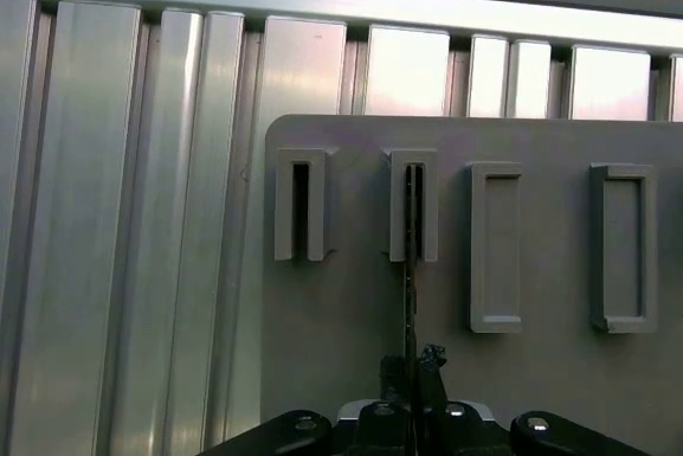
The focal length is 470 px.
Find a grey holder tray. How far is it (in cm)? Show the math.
Position in the image: (574, 233)
Opposite edges: (508, 419), (514, 120)
Size in the image = sqrt((514 - 508)^2 + (419 - 120)^2) = 299 px
Real size: about 10.9 cm
Distance from the camera = focal length * real size / size in the image = 470 * 10.9 / 299 = 17.1 cm
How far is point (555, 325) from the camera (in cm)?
17.1
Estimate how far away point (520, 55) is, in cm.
18.0
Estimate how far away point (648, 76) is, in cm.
18.1
